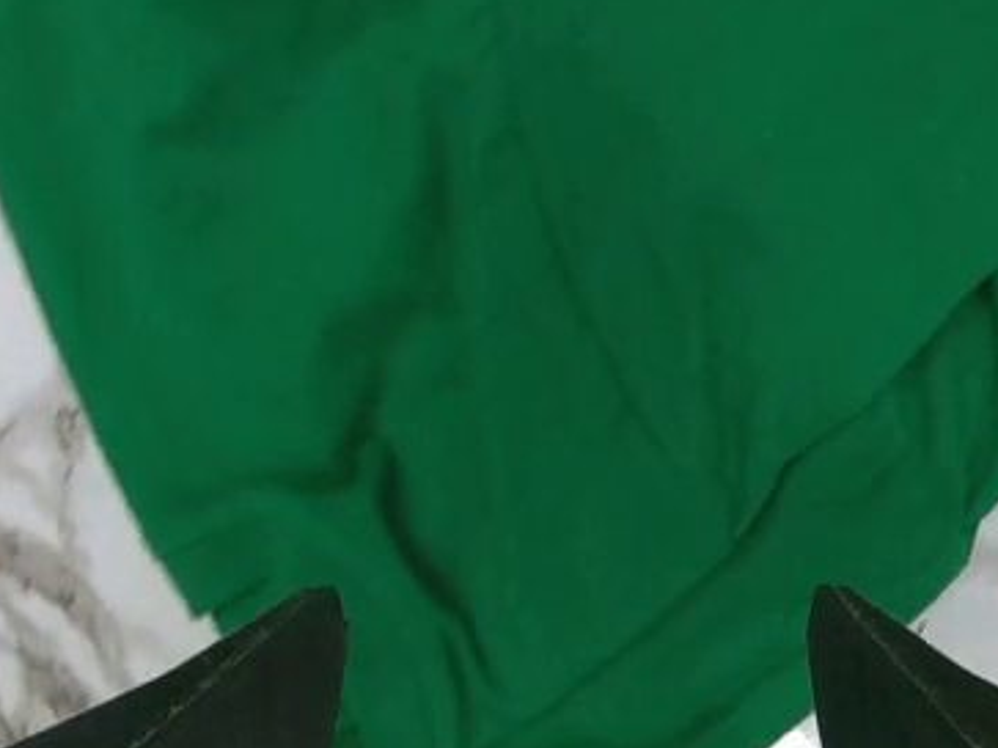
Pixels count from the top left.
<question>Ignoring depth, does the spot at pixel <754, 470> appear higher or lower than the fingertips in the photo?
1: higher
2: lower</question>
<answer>1</answer>
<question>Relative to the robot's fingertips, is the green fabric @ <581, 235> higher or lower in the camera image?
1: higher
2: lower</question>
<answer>1</answer>
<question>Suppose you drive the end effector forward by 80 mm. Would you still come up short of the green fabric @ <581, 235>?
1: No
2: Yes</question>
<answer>2</answer>
